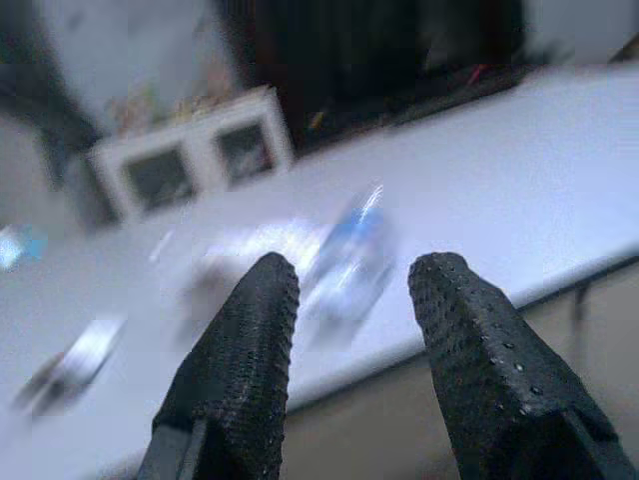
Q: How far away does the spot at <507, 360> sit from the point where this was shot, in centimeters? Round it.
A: Around 6 centimeters.
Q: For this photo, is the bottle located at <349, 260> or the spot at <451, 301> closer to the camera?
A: The spot at <451, 301>.
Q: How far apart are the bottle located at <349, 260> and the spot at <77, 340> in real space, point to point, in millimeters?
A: Around 211 millimeters.
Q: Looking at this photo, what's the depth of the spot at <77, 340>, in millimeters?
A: Around 299 millimeters.
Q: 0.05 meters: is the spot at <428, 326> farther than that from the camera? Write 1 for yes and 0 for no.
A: 1
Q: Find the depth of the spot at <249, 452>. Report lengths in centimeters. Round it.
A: Around 6 centimeters.
